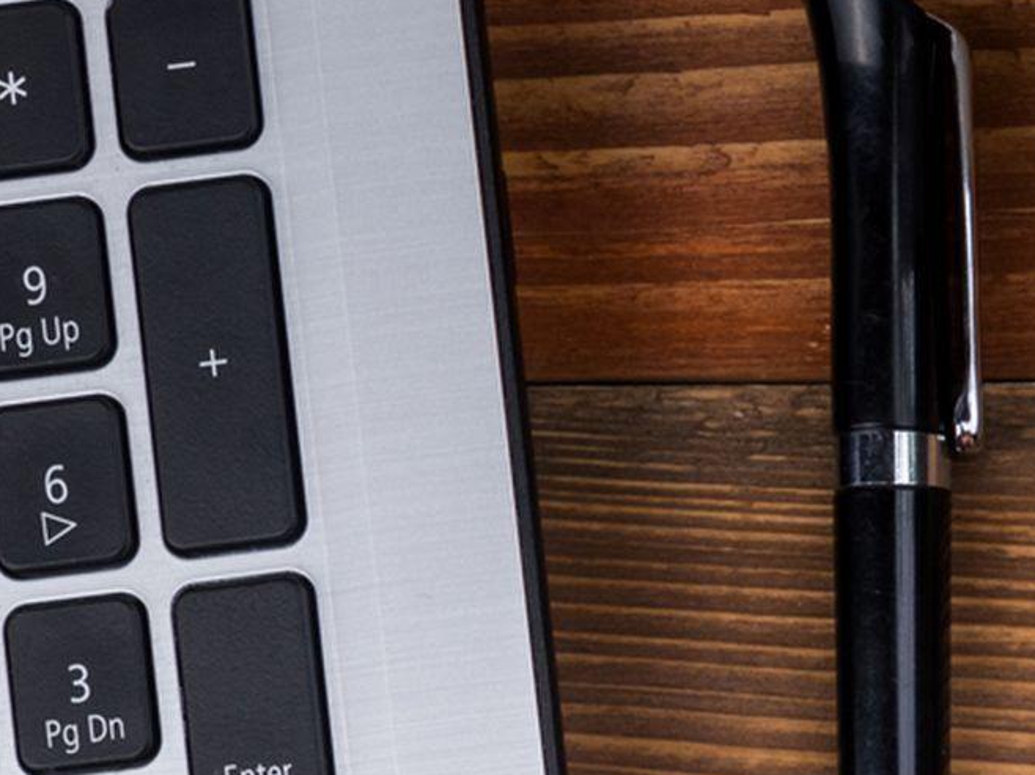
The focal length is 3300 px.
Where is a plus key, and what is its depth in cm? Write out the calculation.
Pixel: (219, 367)
Edge pixels: (200, 187), (238, 546)
Size in the image = √((238 − 200)² + (546 − 187)²) = 361 px
Actual size ≈ 3.2 cm
Depth = focal length × actual size / size in the image = 3300 × 3.2 / 361 = 29.3 cm
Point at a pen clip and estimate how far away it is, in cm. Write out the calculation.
Pixel: (971, 268)
Edge pixels: (957, 32), (966, 451)
Size in the image = √((966 − 957)² + (451 − 32)²) = 419 px
Actual size ≈ 4.1 cm
Depth = focal length × actual size / size in the image = 3300 × 4.1 / 419 = 32.3 cm
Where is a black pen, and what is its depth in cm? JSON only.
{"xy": [891, 617], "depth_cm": 31.8}
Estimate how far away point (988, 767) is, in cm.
32.8
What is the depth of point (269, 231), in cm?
29.5
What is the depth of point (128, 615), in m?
0.291
